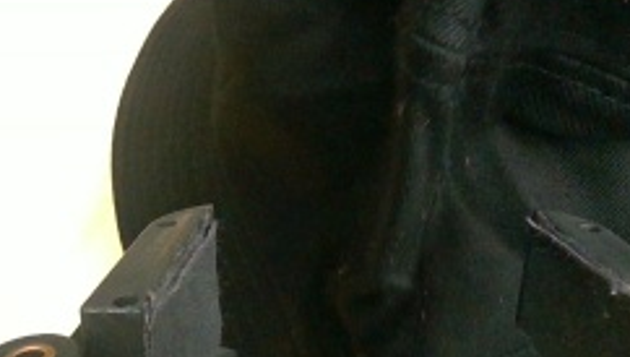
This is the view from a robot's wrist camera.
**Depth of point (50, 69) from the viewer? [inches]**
15.6

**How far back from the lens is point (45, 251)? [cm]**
34.3

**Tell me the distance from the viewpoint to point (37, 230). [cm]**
34.8

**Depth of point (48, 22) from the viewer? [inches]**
16.2

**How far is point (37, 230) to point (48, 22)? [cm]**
15.5

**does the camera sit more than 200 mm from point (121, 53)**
Yes.

